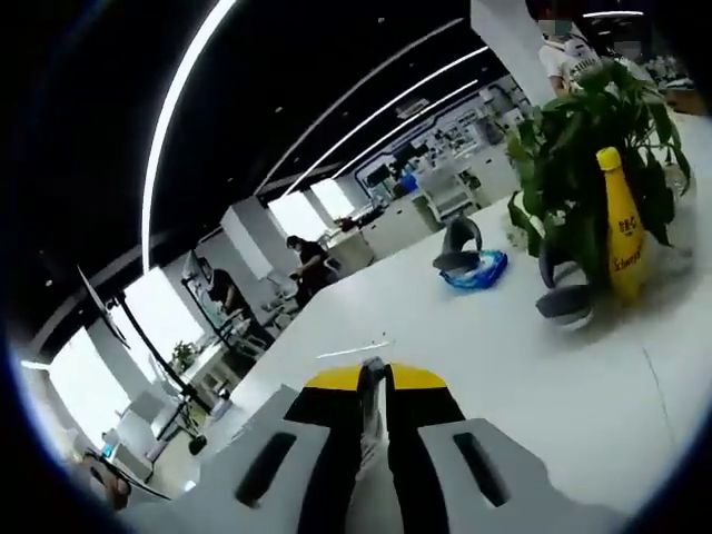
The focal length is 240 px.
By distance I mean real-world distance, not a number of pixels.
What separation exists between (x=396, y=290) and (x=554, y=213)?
543mm

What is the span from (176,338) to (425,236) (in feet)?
14.981

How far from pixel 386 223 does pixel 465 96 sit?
4478 mm

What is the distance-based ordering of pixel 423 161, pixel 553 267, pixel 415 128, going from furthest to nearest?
pixel 415 128
pixel 423 161
pixel 553 267

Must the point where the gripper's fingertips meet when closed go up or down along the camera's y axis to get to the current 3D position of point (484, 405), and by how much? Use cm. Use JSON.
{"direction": "down", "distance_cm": 14.0}

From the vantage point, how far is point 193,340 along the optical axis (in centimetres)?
331.0

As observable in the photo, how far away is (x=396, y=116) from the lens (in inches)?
201.85

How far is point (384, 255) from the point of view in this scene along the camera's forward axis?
2.974 meters

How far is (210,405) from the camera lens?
79.5cm

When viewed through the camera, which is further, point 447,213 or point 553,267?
point 447,213

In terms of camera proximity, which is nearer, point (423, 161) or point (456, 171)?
point (456, 171)

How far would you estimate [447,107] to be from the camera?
4708mm

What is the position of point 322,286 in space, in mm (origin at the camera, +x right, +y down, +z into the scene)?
(-611, 360, 2985)

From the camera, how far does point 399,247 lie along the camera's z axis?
9.344 ft

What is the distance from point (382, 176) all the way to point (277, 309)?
3.695m

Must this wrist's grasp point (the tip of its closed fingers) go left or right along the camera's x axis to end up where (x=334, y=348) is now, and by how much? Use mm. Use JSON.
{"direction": "left", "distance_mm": 114}

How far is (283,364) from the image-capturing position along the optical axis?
29.11 inches

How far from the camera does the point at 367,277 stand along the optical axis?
1.065 metres

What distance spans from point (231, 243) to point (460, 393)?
17.151 ft

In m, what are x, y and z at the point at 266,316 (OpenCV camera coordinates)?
(-1.605, 0.904, 3.343)

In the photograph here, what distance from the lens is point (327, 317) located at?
92.0 centimetres

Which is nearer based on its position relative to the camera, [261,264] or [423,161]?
[423,161]

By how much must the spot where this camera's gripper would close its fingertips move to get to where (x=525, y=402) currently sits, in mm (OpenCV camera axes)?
(182, 123, 75)

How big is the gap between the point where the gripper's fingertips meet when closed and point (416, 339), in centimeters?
37.1

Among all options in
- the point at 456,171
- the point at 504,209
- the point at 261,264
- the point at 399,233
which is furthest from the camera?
the point at 261,264

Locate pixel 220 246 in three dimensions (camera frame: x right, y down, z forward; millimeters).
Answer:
(-3133, -255, 4251)

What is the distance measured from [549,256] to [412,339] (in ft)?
1.059
